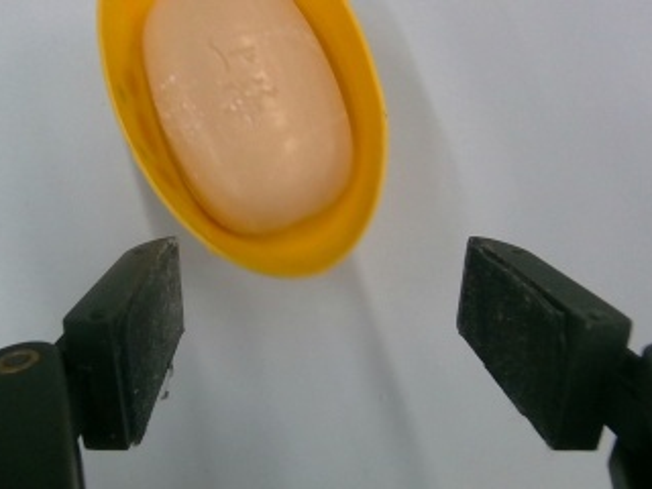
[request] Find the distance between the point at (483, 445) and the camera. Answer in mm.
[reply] 166 millimetres
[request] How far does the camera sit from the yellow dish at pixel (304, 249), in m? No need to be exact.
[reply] 0.14 metres
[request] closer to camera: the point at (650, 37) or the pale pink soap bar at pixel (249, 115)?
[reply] the pale pink soap bar at pixel (249, 115)
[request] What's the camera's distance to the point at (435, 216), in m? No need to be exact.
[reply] 0.18 metres
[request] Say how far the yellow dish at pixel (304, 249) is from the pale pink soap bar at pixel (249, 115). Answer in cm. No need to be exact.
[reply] 4 centimetres
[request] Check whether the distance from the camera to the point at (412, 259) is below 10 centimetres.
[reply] no
